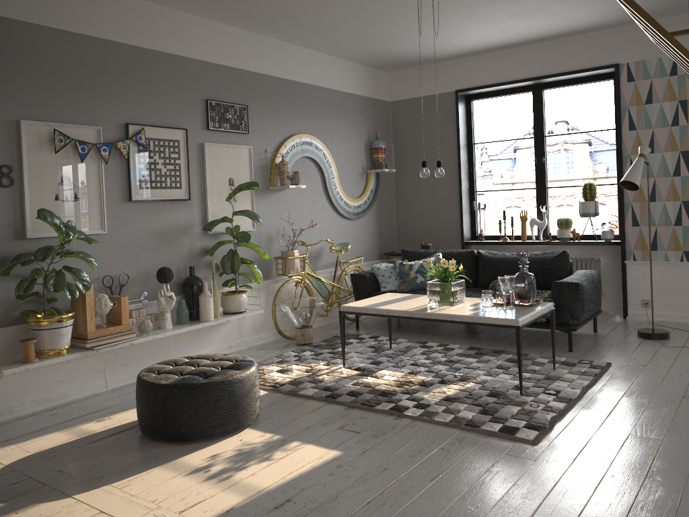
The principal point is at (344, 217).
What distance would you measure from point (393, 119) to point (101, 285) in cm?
448

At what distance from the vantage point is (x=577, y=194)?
119 feet

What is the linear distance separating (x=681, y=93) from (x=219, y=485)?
549cm

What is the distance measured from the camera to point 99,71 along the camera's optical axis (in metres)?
4.45

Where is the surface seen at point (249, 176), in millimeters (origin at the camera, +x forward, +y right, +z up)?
(5645, -903, 396)

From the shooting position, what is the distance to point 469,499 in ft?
8.38

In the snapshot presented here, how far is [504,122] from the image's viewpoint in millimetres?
38719

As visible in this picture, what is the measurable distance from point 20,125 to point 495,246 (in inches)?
208

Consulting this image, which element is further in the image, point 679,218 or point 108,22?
point 679,218

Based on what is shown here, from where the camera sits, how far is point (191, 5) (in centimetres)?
493

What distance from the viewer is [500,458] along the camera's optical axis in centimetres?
295

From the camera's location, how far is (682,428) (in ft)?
10.6

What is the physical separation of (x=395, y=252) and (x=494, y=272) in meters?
2.04

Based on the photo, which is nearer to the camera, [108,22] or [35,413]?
[35,413]

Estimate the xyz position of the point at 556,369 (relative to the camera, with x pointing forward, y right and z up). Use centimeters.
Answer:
(440, 156, -112)

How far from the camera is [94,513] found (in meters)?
2.58

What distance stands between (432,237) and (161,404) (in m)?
4.75

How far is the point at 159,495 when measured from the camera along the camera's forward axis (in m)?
2.72

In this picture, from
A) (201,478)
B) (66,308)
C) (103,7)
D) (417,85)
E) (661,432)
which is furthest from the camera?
(417,85)

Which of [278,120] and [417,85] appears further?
[417,85]

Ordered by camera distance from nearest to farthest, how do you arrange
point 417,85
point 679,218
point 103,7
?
point 103,7
point 679,218
point 417,85

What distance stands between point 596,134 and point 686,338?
3306 centimetres

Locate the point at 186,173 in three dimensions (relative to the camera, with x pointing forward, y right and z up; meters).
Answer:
(5.05, -1.34, 0.38)
